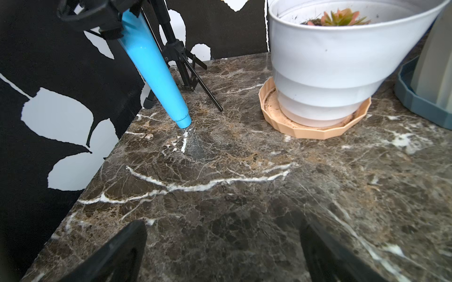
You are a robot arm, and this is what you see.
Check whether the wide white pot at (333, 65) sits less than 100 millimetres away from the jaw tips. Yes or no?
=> No.
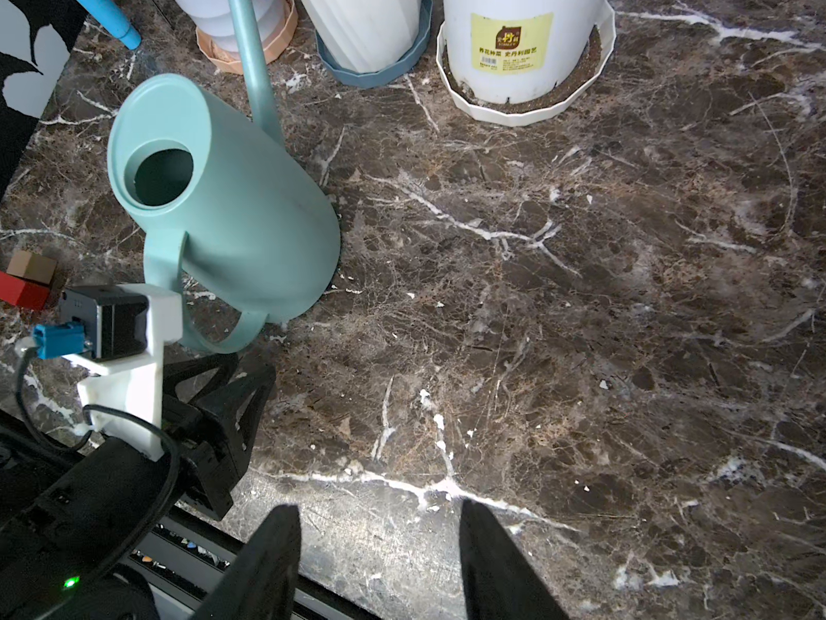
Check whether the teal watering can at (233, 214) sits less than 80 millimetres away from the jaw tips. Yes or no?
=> No.
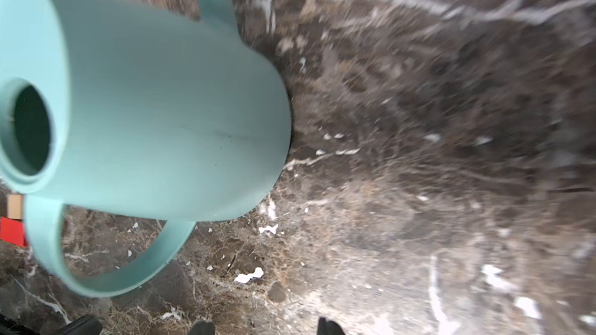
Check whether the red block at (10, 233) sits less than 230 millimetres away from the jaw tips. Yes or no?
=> No.
